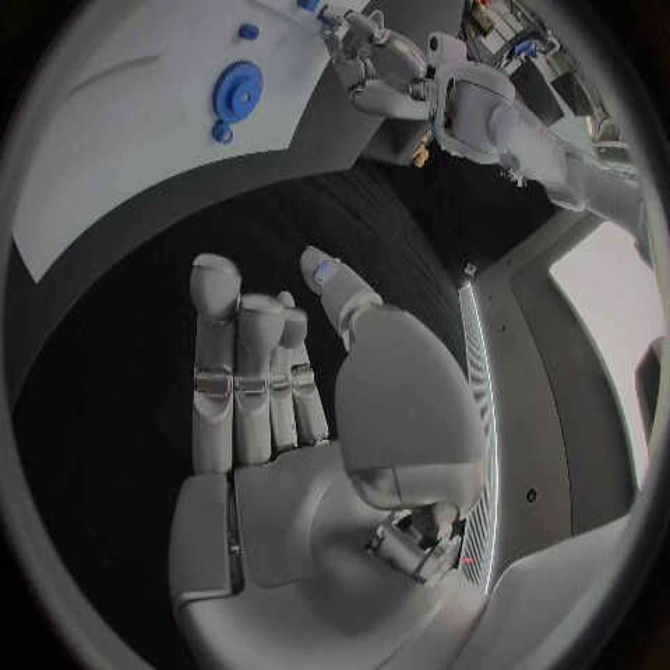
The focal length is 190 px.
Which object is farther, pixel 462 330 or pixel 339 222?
pixel 462 330

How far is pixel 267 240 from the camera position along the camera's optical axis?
79.7 centimetres

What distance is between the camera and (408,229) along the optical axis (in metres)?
1.834

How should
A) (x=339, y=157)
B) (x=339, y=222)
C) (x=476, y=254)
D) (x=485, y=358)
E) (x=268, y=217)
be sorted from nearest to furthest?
(x=339, y=157) → (x=268, y=217) → (x=339, y=222) → (x=485, y=358) → (x=476, y=254)

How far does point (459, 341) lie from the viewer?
188.9cm

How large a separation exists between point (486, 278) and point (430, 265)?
3.818 feet

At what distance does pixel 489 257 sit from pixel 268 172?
3182 mm

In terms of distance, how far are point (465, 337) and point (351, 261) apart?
187.3cm

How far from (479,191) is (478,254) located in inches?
29.36

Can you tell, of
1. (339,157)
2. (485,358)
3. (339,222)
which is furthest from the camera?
(485,358)

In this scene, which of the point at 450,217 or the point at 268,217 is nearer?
the point at 268,217

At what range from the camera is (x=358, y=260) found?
3.705ft

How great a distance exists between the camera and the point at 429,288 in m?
1.706

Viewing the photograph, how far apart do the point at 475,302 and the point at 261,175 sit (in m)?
2.859

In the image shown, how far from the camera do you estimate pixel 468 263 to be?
230.5cm

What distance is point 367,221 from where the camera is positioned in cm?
135.4

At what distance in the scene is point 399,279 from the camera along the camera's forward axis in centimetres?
137.5

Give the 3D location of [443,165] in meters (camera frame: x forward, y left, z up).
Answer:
(1.780, -1.461, 1.727)

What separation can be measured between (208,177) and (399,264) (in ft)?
4.901

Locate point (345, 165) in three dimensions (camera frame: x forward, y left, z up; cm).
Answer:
(57.2, -6.0, 48.3)

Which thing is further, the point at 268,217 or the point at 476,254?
the point at 476,254

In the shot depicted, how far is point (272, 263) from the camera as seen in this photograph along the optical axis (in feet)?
2.581

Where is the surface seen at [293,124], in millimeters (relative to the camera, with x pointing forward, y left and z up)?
(237, 58, 278)
